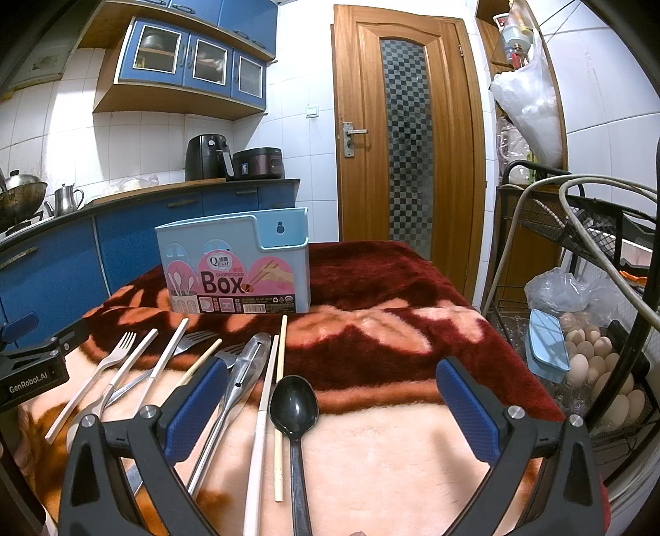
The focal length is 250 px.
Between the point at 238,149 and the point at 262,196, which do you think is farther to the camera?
the point at 238,149

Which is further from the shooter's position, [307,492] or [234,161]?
[234,161]

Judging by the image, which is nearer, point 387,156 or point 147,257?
point 147,257

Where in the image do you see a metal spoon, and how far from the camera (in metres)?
[248,367], 0.179 metres

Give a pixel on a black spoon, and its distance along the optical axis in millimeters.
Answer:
(294, 406), 140 millimeters

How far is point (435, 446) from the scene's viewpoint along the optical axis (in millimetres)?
115

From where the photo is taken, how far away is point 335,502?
8.9 centimetres

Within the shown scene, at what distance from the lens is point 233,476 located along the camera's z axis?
3.96 inches

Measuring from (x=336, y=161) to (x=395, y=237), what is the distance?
59.0 cm

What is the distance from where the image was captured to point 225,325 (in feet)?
0.827

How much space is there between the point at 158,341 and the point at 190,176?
119.2 cm

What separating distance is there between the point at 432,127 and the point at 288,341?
132.3cm

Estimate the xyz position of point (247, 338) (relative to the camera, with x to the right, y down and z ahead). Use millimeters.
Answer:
(-80, 50, 232)

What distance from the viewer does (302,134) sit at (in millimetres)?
1387

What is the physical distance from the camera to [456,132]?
104.5 cm

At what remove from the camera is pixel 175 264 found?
26.2cm

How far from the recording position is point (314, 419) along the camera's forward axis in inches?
5.34

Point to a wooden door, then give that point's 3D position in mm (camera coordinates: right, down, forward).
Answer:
(406, 136), at (382, -753, 1070)

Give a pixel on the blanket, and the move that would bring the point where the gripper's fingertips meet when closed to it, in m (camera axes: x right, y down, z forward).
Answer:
(392, 289), offset (0.081, -0.033, 0.203)

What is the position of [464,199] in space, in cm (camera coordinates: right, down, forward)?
(72.6, -47.5, 118.5)

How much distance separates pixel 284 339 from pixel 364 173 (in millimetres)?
1099
